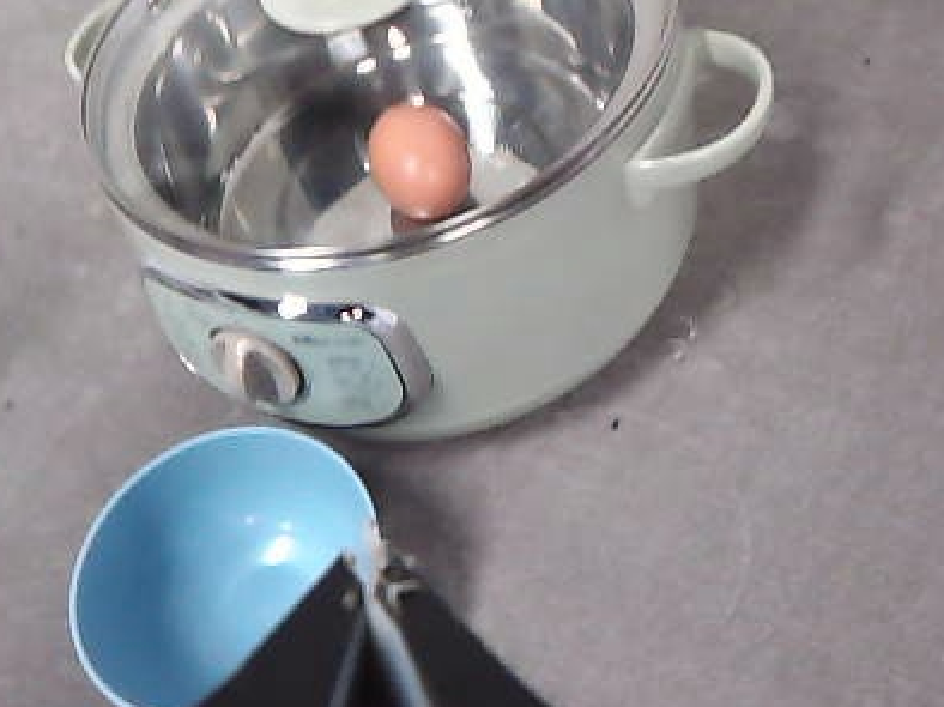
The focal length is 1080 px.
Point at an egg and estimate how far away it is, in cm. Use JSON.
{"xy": [418, 152], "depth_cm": 45.0}
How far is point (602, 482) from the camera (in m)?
0.440
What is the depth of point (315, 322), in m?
0.378
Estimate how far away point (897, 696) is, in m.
0.368
